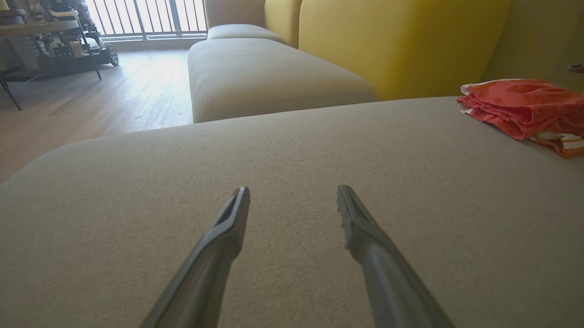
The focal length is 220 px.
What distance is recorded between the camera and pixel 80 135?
43.25 inches

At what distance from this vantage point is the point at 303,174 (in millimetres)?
250

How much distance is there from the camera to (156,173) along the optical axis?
255mm

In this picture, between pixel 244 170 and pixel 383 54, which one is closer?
pixel 244 170

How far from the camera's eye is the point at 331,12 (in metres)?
1.033

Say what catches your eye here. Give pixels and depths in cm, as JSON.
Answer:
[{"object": "wooden floor", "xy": [91, 105], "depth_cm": 141.9}]

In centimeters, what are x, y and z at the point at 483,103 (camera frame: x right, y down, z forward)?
(34.2, -9.9, 38.6)

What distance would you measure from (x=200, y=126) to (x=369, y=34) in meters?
0.714

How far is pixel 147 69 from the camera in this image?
2145 mm

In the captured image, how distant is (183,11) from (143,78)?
6.233 ft

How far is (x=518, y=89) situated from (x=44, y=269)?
650mm

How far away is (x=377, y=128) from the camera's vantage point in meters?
0.347

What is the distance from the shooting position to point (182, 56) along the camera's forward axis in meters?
2.658

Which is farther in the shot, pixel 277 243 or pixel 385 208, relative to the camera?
pixel 385 208

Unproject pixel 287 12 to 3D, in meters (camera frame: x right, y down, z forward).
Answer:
(-0.025, -1.092, 1.644)

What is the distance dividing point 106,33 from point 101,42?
1.177 meters

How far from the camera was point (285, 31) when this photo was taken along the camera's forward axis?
5.629 ft

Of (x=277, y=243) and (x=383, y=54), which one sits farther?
(x=383, y=54)
